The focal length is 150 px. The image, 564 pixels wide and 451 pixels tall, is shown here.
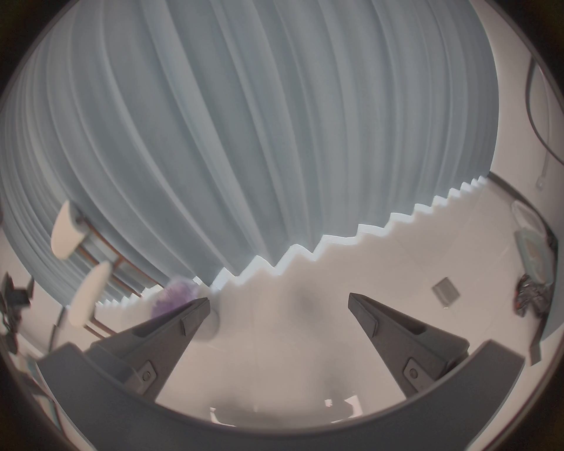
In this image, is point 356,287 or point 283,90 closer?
point 283,90

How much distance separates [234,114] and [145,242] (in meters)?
0.67

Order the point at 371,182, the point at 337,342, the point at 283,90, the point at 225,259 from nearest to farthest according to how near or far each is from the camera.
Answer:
the point at 283,90, the point at 337,342, the point at 371,182, the point at 225,259

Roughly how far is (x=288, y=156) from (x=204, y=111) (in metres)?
0.27

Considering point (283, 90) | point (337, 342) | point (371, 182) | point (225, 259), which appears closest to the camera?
point (283, 90)

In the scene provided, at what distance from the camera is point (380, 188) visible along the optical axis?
0.57 m

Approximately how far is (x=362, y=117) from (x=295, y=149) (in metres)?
0.25

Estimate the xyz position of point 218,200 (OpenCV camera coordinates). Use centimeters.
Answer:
(-24.2, -9.8, 55.6)

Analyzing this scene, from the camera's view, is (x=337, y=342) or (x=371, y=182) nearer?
(x=337, y=342)

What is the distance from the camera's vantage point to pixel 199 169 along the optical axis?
465mm

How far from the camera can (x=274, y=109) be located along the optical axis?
352 millimetres

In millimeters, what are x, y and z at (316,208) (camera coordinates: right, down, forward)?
(145, -72, 611)

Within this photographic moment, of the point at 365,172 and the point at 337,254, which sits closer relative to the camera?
the point at 365,172

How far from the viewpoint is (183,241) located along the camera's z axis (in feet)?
1.94

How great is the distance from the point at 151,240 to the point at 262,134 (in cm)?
68.1

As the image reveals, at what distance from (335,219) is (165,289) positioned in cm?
82.1

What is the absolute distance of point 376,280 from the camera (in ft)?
1.83

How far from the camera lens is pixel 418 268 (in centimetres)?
51.7

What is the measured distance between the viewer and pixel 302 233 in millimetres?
690

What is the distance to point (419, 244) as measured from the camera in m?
0.59

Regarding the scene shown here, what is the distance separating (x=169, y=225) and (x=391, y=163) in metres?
0.92

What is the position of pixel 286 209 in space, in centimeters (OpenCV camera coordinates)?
(2.4, -7.3, 64.9)

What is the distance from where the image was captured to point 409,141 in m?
0.43
